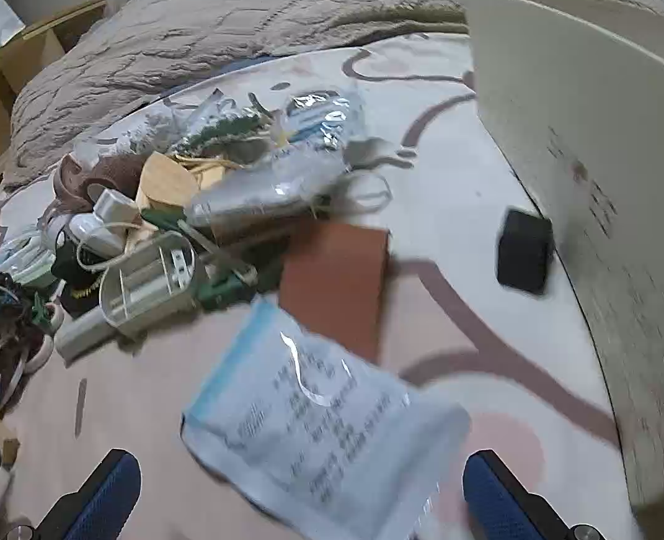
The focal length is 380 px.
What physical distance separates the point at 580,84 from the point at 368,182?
0.15 meters

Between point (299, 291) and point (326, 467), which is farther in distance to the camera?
point (299, 291)

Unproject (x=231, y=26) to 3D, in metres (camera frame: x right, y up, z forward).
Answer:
(-0.168, 0.459, 0.586)

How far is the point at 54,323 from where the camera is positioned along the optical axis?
0.717 ft

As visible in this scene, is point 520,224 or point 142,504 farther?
point 520,224

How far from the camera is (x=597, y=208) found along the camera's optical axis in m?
0.12

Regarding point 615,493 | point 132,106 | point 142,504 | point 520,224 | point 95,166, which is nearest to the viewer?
point 615,493

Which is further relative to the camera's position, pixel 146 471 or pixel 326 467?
pixel 146 471

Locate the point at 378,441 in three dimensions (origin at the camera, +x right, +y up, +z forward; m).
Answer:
(0.016, -0.056, 0.117)

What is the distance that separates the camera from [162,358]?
0.18m

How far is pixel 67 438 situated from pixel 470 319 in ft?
0.69

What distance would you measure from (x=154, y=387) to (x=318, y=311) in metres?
0.09

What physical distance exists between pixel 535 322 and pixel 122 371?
0.20 metres

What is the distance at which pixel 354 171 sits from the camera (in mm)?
252

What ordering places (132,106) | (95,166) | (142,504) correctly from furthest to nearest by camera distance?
(132,106) > (95,166) > (142,504)

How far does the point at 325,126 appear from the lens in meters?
0.24

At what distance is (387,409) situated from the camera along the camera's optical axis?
0.403 feet

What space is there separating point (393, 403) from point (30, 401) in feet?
0.73

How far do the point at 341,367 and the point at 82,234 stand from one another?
0.616 ft

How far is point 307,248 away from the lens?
17.8 cm

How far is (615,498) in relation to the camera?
0.09m

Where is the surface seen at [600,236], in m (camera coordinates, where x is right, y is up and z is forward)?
(0.103, 0.018, 0.121)

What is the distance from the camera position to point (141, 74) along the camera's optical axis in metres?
0.54
